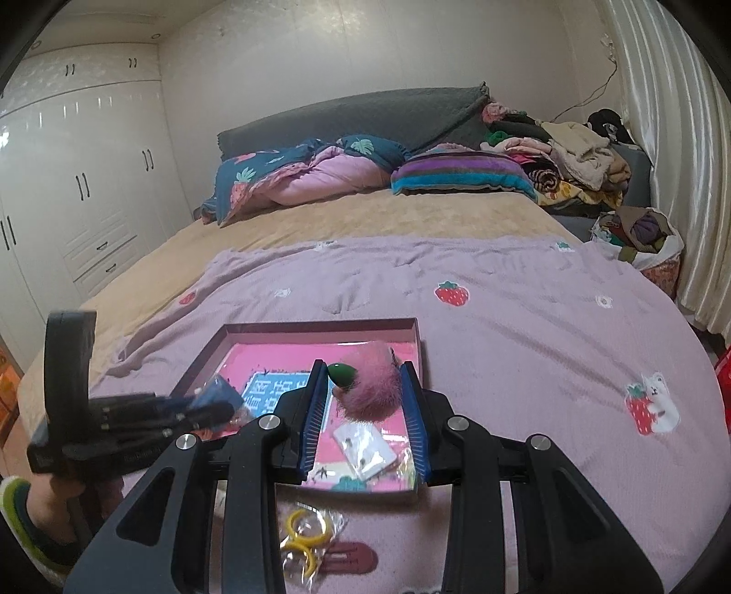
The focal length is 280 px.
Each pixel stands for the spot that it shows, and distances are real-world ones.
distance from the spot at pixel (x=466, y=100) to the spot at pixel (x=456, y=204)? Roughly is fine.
130 cm

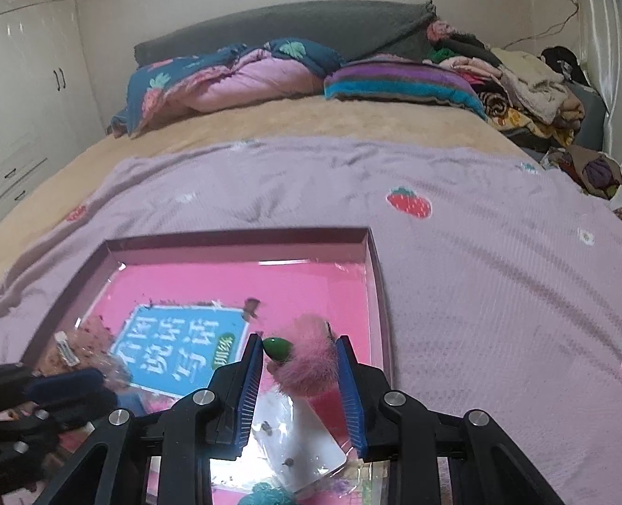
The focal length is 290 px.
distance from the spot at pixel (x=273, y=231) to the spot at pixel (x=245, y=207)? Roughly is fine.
11 cm

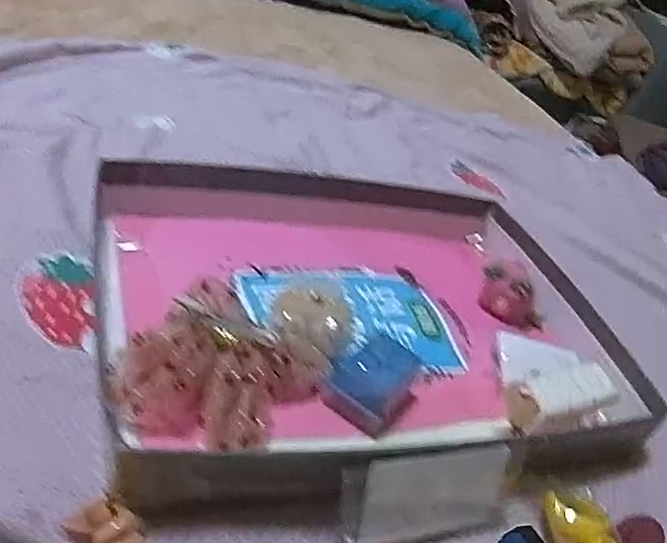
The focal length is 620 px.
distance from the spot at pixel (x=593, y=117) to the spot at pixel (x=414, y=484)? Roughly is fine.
189 cm

